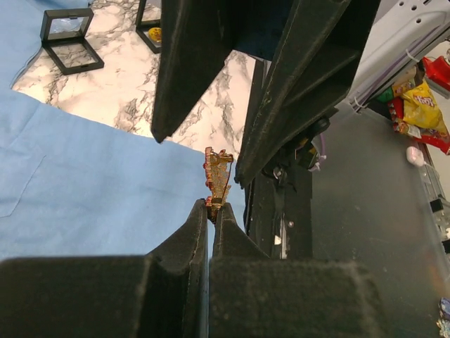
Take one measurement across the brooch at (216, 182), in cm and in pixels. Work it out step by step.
True span: about 1.4 cm
Opposite edges: (205, 182), (229, 184)
Span in pixels = sqrt((229 - 205)^2 + (184 - 182)^2) = 24 px
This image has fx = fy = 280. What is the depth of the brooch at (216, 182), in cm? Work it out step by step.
Distance = focal length * true span / span in pixels = 280 * 1.4 / 24 = 16.3 cm
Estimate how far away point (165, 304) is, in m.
0.047
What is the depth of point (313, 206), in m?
0.527
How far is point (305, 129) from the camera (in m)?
0.483
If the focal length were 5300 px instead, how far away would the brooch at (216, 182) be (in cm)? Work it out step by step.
Distance = focal length * true span / span in pixels = 5300 * 1.4 / 24 = 309.2 cm
